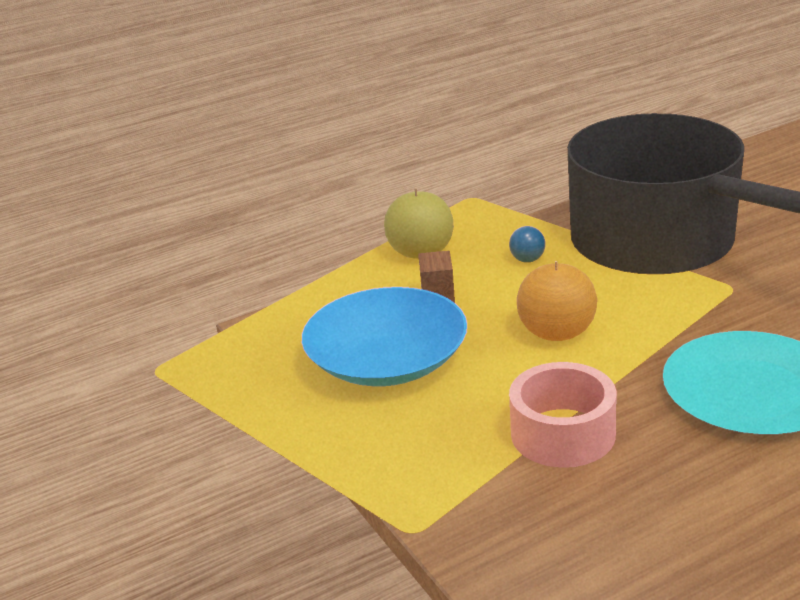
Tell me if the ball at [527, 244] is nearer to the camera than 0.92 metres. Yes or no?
no
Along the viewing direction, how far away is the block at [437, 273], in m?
1.2 metres
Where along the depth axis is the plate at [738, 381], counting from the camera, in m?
1.1 metres
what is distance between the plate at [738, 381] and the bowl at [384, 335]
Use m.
0.4 metres
